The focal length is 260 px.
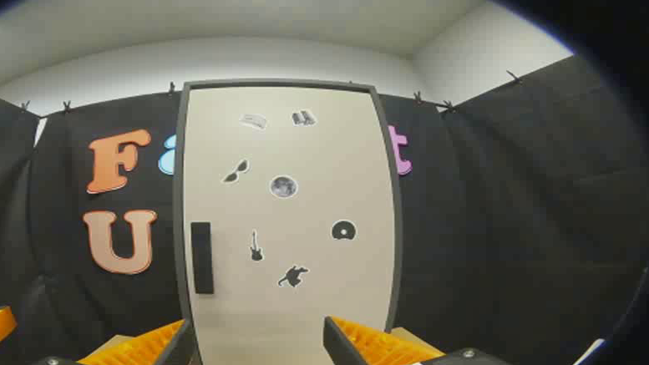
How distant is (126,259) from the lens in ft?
2.185

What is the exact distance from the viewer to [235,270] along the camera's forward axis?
0.373 meters

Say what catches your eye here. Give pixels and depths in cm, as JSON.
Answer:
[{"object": "handle", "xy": [201, 257], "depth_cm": 35.2}, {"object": "cabinet door", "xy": [294, 247], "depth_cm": 40.8}]

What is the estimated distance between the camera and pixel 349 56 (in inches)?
56.39

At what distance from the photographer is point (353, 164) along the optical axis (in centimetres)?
46.5

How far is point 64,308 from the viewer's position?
1.474ft

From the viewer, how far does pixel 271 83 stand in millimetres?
463

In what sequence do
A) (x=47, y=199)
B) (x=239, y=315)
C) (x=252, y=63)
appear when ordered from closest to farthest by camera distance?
(x=239, y=315) → (x=47, y=199) → (x=252, y=63)

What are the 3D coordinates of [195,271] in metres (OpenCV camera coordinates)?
(-0.205, 0.160, 0.344)

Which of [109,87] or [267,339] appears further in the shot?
[109,87]

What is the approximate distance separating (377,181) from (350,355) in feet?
1.306

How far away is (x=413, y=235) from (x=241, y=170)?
0.898 metres

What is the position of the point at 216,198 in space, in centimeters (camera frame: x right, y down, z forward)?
(-17.5, 2.6, 38.8)

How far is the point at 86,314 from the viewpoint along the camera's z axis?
0.524 metres

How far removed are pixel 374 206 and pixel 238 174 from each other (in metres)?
0.249

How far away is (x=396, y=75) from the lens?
59.02 inches

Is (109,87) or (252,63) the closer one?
(109,87)

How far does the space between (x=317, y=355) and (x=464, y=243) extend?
1.080 meters
